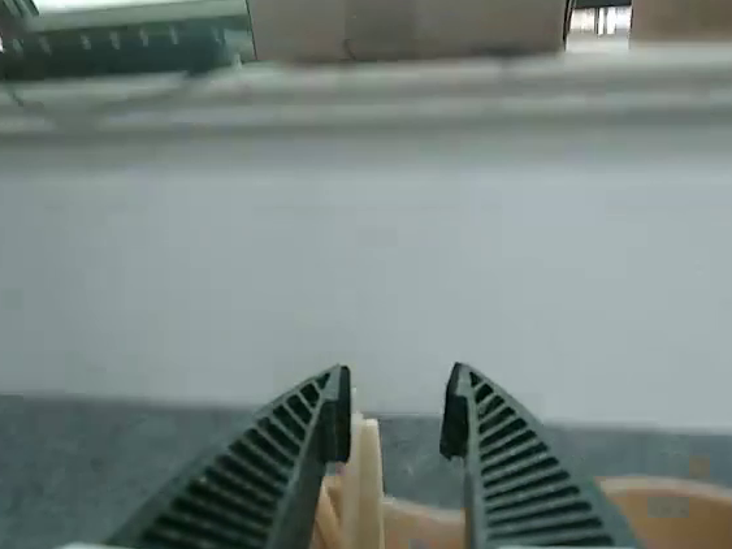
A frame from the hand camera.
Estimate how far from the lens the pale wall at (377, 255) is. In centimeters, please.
41.6 centimeters.
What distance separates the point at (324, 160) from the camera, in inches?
15.5 inches.
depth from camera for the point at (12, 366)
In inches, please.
21.1 inches.
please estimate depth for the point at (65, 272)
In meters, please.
0.481 meters.
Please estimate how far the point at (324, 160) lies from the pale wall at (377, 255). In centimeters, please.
7.6 centimeters.
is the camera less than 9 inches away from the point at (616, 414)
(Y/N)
N.
